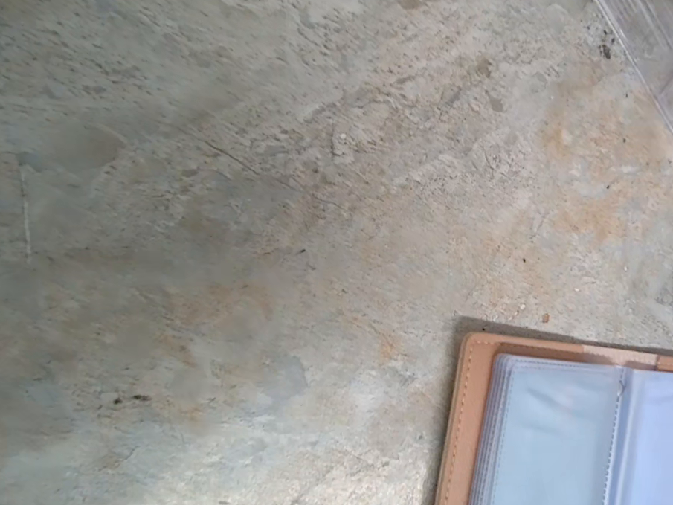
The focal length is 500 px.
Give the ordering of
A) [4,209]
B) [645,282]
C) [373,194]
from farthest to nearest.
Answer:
1. [645,282]
2. [373,194]
3. [4,209]

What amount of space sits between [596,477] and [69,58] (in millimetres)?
230

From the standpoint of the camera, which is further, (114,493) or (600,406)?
(600,406)

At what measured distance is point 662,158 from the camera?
201 mm

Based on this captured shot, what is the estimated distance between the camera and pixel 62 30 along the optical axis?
0.512ft

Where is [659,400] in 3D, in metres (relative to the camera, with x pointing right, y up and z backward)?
(0.144, -0.063, -0.197)

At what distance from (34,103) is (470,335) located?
14.6cm

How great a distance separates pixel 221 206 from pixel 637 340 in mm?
180

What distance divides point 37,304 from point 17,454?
3.8cm

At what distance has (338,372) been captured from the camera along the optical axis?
6.82 inches

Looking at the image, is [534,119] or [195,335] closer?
[195,335]

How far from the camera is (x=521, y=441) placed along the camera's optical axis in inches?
7.18

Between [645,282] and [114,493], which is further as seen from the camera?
[645,282]

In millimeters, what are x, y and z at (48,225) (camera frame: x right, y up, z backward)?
(-75, 7, -156)

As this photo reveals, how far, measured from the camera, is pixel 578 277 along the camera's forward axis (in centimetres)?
19.3

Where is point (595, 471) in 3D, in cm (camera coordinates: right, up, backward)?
(10.9, -8.8, -19.2)

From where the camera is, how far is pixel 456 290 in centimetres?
18.2

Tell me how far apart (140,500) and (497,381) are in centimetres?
12.0

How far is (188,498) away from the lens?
16.5 centimetres

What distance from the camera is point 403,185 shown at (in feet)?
0.580

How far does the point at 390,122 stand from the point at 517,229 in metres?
0.063

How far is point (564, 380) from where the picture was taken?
0.611 feet

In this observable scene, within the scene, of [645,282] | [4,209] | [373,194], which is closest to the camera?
[4,209]
